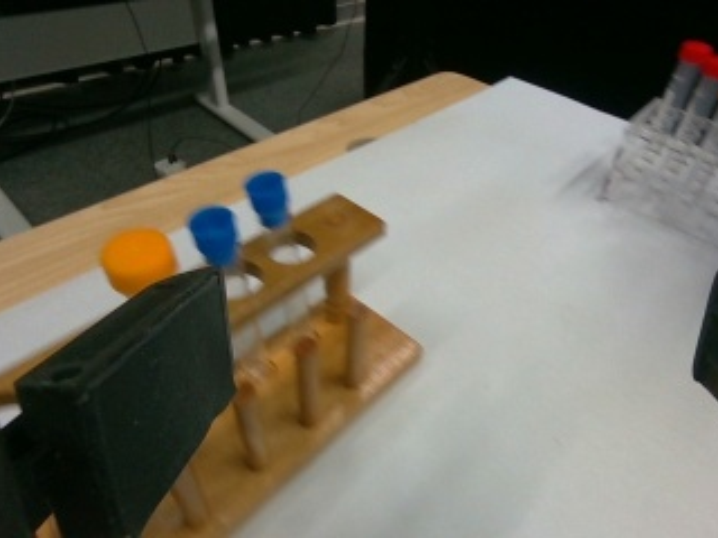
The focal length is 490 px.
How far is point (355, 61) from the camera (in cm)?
226.5
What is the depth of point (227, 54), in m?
2.157
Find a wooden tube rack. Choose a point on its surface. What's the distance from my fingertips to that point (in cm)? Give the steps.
Where the fingertips would meet: pixel (458, 302), depth ≈ 11.4 cm
Wooden tube rack: pixel (243, 476), depth ≈ 21.3 cm
Ahead = object depth - fingertip depth = 21.3 - 11.4 = 9.9 cm
Right of the fingertips ≈ -8.6 cm
Down from the fingertips ≈ 8.3 cm
Distance = √(ahead² + right² + down²) = √(9.9² + (-8.6)² + 8.3²) = 15.5 cm
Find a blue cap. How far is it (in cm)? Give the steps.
Location: (214, 218)
Edge pixels: (194, 236), (236, 236)
Size in the image = 236 - 194 = 42 px
Physical size ≈ 1.4 cm
Distance from the camera = focal length × physical size / size in the image = 490 × 1.4 / 42 = 16.3 cm
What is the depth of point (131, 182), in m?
1.415
